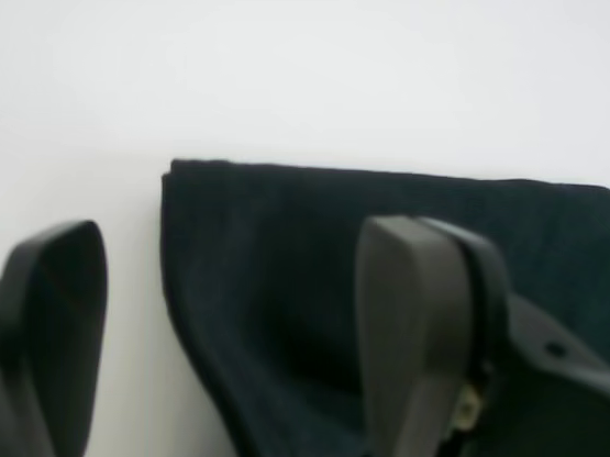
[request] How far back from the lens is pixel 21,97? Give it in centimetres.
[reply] 15.9 centimetres
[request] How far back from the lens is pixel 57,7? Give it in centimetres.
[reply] 16.7 centimetres
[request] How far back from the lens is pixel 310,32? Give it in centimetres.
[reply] 19.2 centimetres
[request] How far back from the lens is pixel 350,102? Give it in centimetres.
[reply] 19.4 centimetres
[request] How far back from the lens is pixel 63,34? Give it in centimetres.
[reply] 16.6 centimetres
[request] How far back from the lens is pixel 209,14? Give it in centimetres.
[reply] 18.2 centimetres
